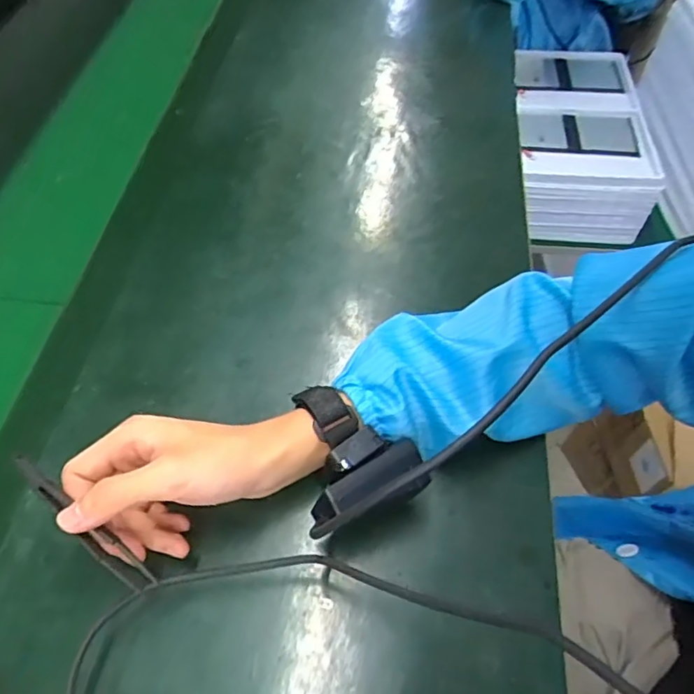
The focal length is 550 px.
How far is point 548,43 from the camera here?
0.97m

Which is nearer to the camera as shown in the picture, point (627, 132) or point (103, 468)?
point (103, 468)

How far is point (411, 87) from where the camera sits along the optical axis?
64.7 cm

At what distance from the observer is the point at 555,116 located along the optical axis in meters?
0.81

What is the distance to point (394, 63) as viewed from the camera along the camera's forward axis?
0.68m

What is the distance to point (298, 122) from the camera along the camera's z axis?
60.4 centimetres

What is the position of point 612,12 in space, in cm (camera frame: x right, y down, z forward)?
(46.1, -58.0, 95.2)

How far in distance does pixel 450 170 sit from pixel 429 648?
1.425 feet

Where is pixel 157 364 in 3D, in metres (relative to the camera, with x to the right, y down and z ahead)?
(-0.150, 0.014, 0.434)

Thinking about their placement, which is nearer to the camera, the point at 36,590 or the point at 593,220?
the point at 36,590

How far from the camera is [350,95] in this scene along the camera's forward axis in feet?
2.07

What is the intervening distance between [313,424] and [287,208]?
0.27m

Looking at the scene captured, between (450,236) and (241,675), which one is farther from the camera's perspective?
(450,236)

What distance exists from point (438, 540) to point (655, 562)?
0.887ft

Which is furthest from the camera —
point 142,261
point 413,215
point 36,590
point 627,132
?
point 627,132

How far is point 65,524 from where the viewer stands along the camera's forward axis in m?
0.28

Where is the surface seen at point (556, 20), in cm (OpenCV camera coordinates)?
(35.8, -55.8, 93.6)

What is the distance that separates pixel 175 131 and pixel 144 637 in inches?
19.31

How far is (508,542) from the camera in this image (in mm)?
361

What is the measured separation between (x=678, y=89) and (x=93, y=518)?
88.4 centimetres

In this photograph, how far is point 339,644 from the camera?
1.061 ft

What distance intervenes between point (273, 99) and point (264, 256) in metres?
0.24

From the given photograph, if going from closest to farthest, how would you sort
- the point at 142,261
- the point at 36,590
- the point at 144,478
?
the point at 144,478 → the point at 36,590 → the point at 142,261
